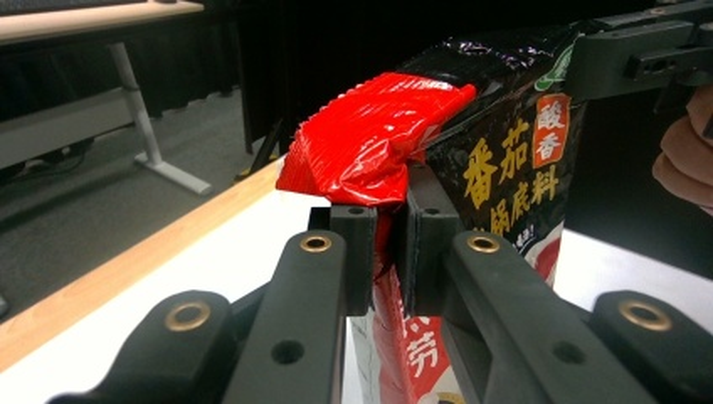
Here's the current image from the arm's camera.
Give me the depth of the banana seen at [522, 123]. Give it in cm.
No banana in view.
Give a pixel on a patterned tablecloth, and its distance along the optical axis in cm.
Not visible.
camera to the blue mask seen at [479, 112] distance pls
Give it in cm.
Can't see any blue mask.
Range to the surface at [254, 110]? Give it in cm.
151.7
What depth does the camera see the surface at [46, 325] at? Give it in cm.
32.8
